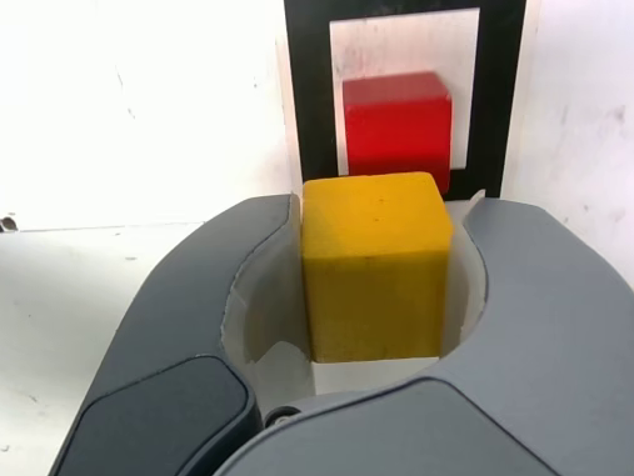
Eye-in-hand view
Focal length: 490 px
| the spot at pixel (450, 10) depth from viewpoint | 0.202 metres |
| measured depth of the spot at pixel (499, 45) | 0.209 metres |
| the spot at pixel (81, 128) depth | 0.232 metres |
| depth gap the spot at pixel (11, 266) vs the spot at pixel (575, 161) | 0.042 metres |
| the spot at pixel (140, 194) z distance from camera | 0.250 metres |
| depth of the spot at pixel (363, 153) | 0.200 metres |
